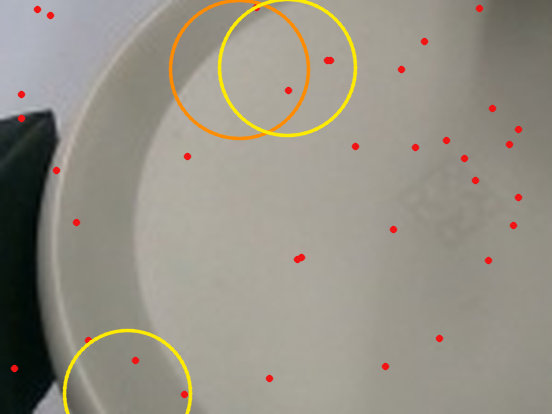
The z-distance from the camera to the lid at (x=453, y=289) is 79 mm.
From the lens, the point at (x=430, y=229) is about 82 mm away.
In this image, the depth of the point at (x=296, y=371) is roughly 76 mm.
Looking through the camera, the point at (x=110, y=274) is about 82 mm away.
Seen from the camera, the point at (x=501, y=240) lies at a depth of 81 mm.
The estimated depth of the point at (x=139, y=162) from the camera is 88 mm.
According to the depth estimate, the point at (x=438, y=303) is 78 mm from the camera.
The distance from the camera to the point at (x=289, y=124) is 88 mm.
